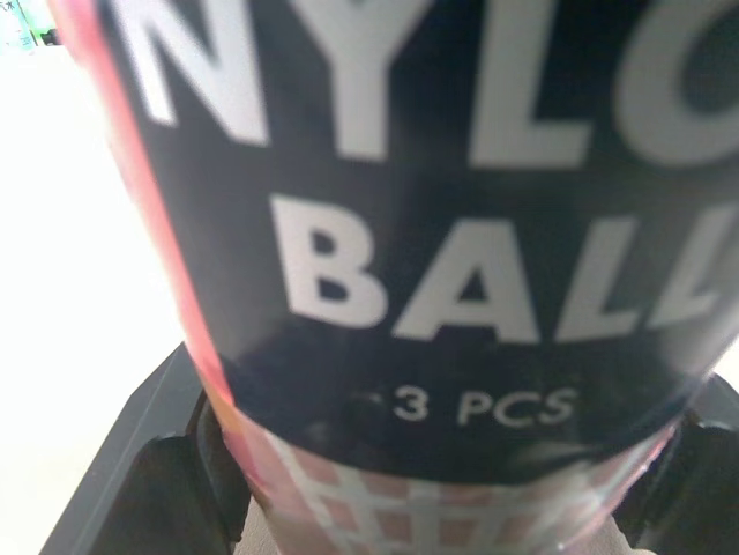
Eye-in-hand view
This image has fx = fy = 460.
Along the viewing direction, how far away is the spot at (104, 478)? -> about 5.4 cm
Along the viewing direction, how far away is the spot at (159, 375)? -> about 6.5 cm
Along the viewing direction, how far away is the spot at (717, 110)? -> about 3.7 cm
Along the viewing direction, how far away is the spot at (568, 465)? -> about 5.8 cm
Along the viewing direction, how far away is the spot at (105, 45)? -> about 4.1 cm
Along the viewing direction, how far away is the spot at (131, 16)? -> about 3.7 cm
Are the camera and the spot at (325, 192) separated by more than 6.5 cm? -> no
